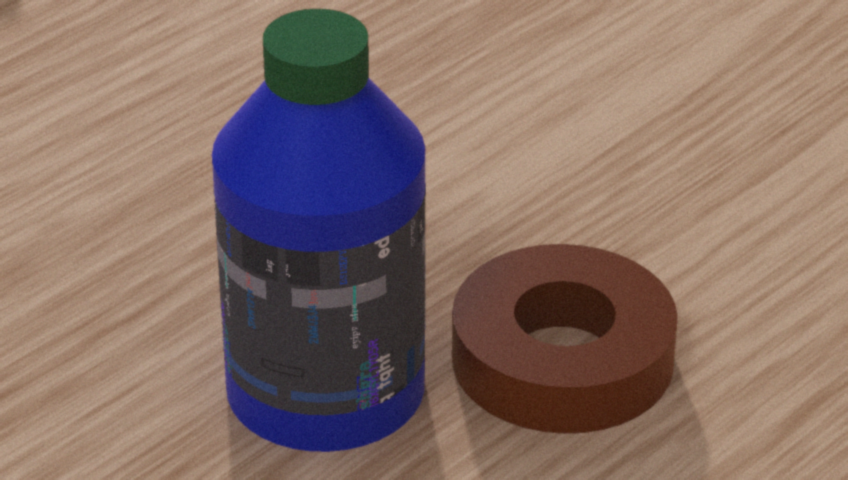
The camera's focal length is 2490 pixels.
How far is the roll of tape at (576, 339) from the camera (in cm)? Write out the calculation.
Actual span ≈ 6.9 cm
Opposite edges: (452, 339), (675, 339)
Apparent span = 675 - 452 = 223 px
Depth = focal length × actual span / apparent span = 2490 × 6.9 / 223 = 77.0 cm
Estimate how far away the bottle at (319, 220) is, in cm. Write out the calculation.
Actual span ≈ 13.8 cm
Opposite edges: (319, 8), (319, 451)
Apparent span = 451 - 8 = 443 px
Depth = focal length × actual span / apparent span = 2490 × 13.8 / 443 = 77.6 cm
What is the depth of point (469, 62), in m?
0.926
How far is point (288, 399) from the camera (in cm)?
74.6
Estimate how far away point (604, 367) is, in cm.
76.0
